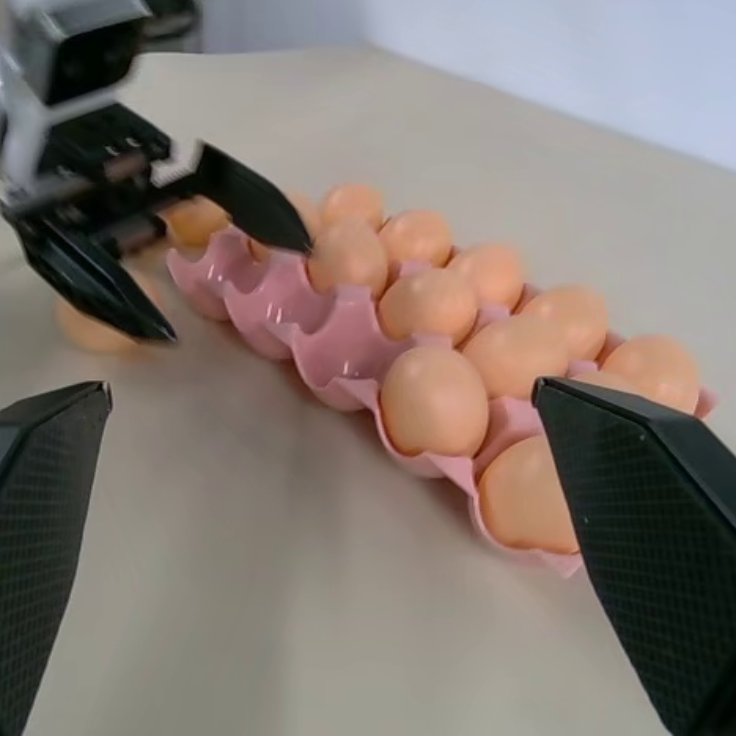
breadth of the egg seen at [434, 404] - 4.1 centimeters.
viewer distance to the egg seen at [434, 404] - 23.0 centimeters.
